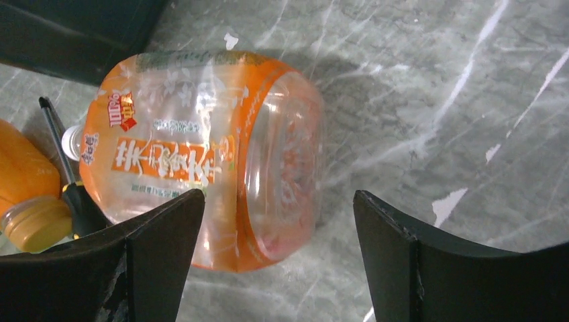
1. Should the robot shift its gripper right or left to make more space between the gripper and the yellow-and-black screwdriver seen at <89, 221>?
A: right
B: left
A
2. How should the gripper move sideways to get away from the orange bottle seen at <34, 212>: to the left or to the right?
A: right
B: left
A
